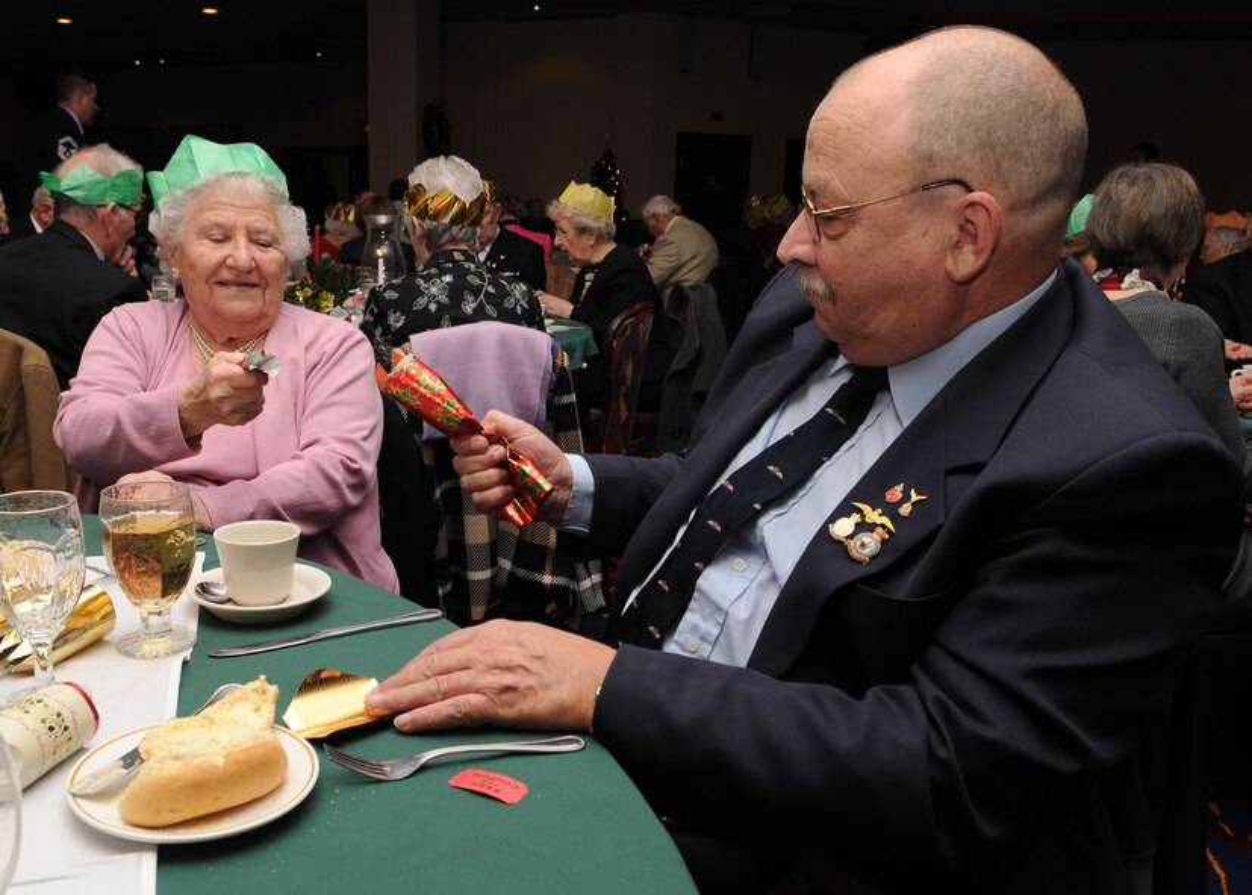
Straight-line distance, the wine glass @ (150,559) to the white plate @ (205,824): 0.9 ft.
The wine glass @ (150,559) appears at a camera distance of 4.0 ft.
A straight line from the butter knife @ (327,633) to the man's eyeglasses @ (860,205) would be 1.8 ft long.
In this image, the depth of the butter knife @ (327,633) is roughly 4.2 ft.
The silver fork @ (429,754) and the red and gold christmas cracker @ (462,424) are 1.4 ft apart.
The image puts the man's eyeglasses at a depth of 4.3 ft.
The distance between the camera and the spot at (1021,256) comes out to 4.2 ft.
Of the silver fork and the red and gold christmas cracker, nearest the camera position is the silver fork.
